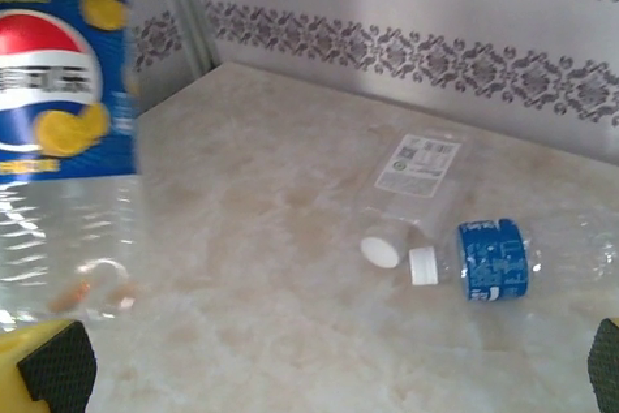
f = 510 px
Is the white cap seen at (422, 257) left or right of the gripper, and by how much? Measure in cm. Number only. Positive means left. -6.8
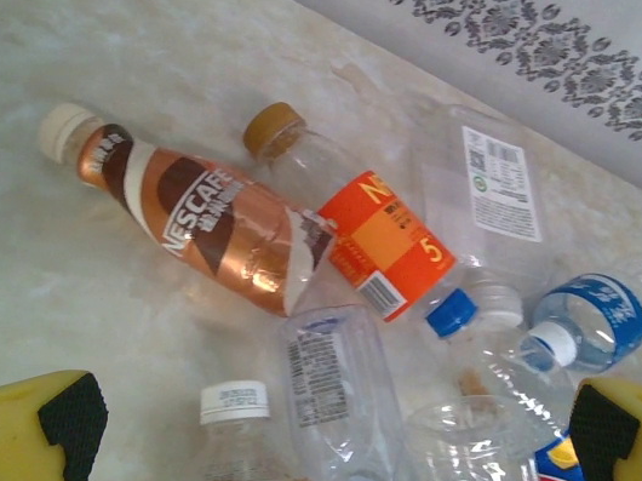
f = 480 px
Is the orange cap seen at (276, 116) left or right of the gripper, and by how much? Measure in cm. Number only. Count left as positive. +3.7
